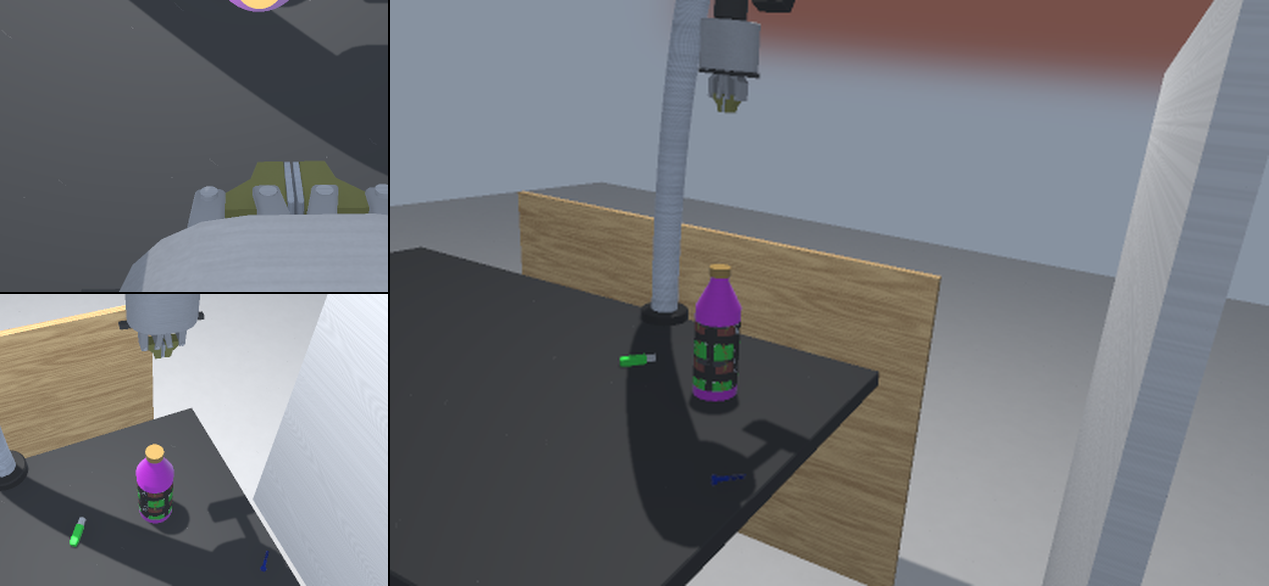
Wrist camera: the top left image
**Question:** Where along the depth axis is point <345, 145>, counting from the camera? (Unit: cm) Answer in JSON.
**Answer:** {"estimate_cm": 60.3}

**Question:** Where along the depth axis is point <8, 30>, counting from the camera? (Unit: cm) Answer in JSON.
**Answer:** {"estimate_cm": 58.1}

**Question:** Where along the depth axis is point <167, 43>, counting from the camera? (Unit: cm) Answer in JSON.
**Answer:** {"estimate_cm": 56.9}

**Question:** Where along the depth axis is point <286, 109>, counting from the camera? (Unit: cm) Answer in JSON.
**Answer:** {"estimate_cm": 59.0}

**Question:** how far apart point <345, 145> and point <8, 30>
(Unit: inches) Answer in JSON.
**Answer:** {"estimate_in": 15.0}

